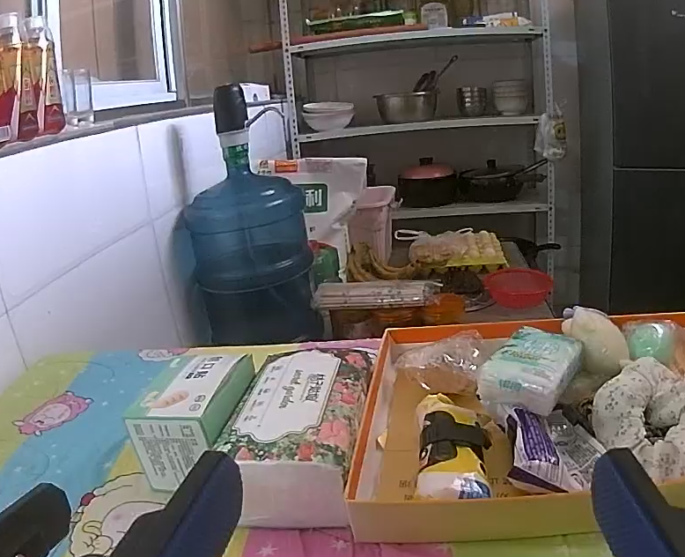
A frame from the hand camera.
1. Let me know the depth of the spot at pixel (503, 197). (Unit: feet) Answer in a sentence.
Measured from the camera, the spot at pixel (503, 197) is 6.8 feet away.
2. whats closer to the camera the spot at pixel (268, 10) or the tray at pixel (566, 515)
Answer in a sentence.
For the spot at pixel (268, 10) versus the tray at pixel (566, 515), closer to the camera is the tray at pixel (566, 515).
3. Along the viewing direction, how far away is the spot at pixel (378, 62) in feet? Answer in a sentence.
The z-distance from the camera to the spot at pixel (378, 62) is 7.3 feet.
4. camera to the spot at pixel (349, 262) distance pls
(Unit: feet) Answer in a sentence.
The camera sees the spot at pixel (349, 262) at a depth of 5.0 feet.
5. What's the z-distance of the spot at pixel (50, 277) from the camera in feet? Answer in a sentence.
In this image, the depth of the spot at pixel (50, 277) is roughly 2.3 feet.
